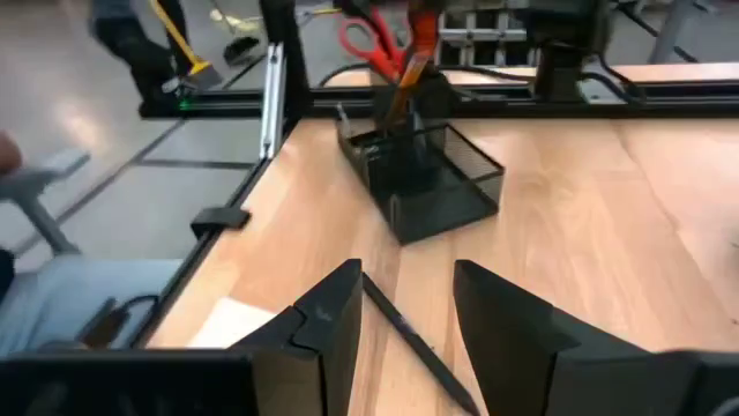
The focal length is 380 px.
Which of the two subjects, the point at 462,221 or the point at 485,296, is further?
the point at 462,221

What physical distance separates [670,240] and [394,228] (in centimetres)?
23.6

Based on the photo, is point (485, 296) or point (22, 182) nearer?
point (485, 296)

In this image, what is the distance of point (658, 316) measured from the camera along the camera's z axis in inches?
10.44

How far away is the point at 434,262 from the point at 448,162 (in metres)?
0.142

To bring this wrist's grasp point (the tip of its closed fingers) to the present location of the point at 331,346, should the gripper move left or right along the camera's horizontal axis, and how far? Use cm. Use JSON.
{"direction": "left", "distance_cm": 1.8}

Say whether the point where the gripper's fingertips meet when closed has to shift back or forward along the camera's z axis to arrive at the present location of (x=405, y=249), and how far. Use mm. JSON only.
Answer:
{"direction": "forward", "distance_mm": 230}

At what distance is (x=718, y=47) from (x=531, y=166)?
341.8 cm

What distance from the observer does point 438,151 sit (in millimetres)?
422

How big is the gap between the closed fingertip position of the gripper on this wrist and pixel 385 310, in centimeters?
18.8

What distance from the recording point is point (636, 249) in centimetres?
31.3

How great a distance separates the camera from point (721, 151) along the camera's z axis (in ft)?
1.310

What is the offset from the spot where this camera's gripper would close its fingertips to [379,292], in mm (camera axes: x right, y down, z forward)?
(-4, 48, 192)

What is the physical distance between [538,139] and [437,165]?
13.9 centimetres

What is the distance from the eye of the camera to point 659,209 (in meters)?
0.345

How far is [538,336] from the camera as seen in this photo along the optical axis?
62 millimetres

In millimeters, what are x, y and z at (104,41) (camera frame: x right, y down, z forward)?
(-383, -242, 530)

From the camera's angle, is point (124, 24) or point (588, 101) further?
point (124, 24)

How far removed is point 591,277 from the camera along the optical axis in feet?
0.969

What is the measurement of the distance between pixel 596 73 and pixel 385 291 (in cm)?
40.8

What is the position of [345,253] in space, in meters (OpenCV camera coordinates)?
(-0.023, 0.040, 0.342)

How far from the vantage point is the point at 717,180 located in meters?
0.367

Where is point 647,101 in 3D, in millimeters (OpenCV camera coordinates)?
(346, -136, 464)

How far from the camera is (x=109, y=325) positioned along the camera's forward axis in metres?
0.269

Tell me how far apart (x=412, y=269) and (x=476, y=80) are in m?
0.380

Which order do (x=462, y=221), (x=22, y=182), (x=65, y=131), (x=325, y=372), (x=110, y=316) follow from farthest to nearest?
(x=65, y=131), (x=22, y=182), (x=462, y=221), (x=110, y=316), (x=325, y=372)

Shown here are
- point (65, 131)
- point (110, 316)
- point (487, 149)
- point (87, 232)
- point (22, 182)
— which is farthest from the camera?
point (65, 131)
